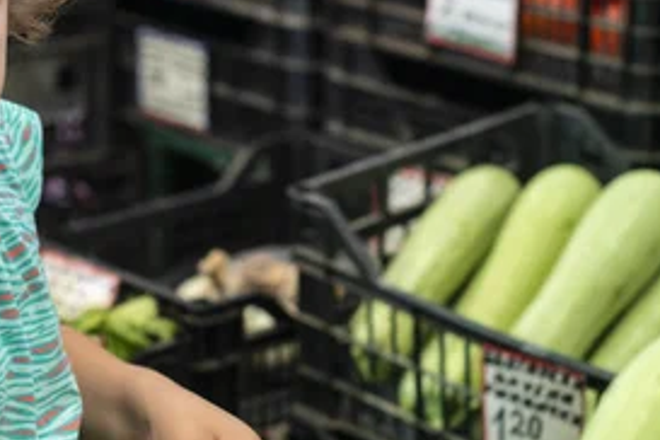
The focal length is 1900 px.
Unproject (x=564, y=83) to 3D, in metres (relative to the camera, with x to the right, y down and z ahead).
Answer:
(0.32, -0.19, 2.67)

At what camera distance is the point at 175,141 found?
3.53m

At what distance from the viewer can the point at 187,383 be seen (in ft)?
7.53

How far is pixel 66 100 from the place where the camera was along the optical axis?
3599 mm

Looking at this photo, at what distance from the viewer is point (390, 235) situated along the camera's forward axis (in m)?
2.63

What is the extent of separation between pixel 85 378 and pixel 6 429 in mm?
255

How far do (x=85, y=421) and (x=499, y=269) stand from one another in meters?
0.77

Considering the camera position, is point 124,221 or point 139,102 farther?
point 139,102

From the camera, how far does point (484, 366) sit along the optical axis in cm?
206

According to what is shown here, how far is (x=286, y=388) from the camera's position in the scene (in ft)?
8.61

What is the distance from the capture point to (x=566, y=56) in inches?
104

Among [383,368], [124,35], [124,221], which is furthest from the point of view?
[124,35]

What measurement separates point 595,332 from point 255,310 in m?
0.79

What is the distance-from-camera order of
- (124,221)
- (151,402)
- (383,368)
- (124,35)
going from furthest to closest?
(124,35)
(124,221)
(383,368)
(151,402)

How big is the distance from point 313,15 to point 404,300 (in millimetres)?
1106

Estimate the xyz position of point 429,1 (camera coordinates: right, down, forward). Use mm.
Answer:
(144, -320, 2810)

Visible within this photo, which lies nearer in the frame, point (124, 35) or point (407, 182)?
point (407, 182)

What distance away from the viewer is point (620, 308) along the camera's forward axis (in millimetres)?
2283

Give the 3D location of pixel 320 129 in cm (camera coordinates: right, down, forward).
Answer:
(-2, -15, 323)

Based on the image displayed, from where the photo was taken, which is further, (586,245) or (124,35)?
(124,35)

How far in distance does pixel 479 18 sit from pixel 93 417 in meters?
1.18

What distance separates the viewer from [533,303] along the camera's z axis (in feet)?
7.56

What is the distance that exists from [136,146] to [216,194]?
0.73 meters
